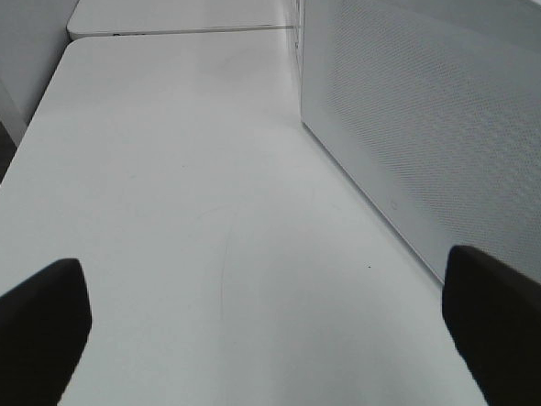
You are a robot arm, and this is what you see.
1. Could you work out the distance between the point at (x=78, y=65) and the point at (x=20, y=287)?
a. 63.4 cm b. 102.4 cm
a
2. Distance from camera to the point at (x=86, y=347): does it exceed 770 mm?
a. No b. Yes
a
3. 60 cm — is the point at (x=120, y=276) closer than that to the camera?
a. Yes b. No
a
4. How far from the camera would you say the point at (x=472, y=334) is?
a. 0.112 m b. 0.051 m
a
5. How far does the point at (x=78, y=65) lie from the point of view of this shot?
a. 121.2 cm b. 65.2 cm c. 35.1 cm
b
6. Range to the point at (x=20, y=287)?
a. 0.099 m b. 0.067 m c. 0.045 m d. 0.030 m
a
